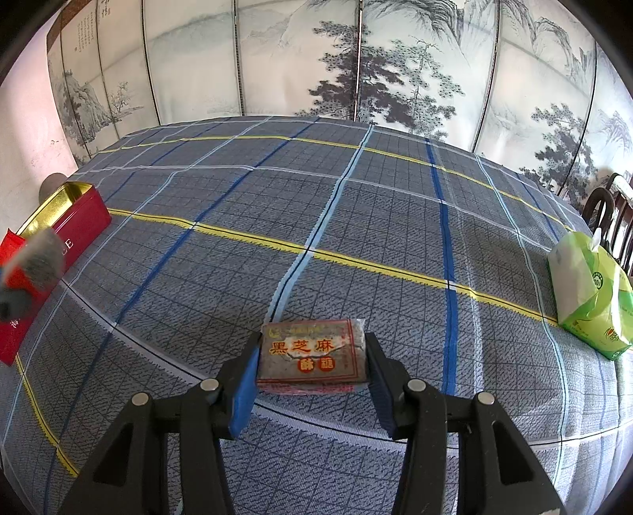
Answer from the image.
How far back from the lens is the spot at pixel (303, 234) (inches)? 7 in
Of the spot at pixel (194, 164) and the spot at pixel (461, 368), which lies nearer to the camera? the spot at pixel (461, 368)
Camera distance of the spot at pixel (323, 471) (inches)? 3 in
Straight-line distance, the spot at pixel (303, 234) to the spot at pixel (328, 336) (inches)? 4 in
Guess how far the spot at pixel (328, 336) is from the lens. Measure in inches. 4 in
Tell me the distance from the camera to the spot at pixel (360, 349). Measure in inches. 4 in
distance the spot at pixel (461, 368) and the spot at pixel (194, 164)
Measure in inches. 14 in
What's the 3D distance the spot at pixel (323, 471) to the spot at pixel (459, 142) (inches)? 41 in
